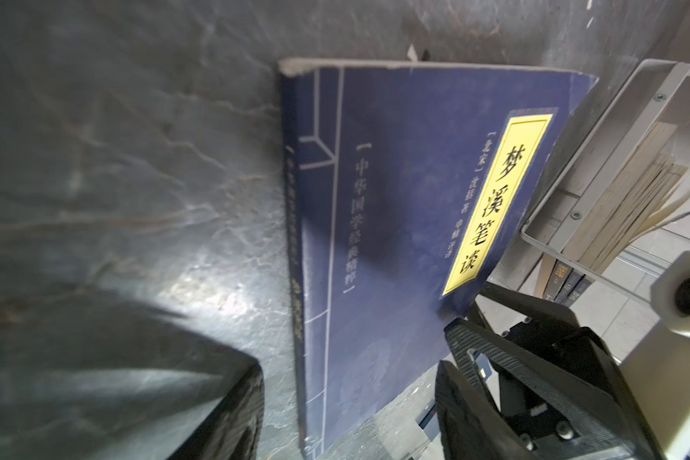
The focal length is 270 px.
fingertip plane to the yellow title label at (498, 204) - 5.8 cm.
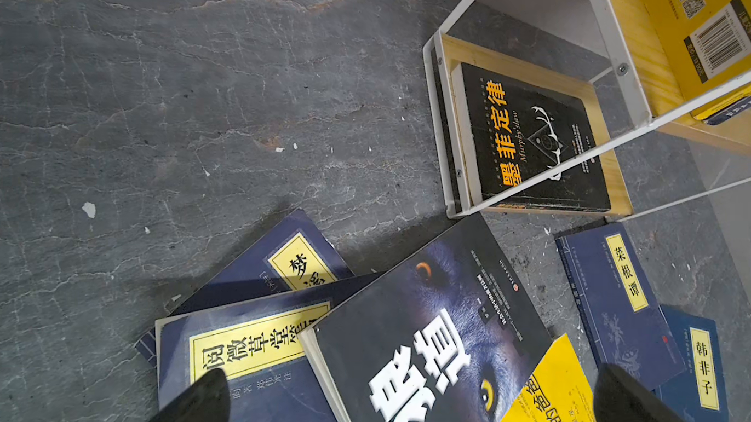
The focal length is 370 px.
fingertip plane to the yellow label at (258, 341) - 11.1 cm.
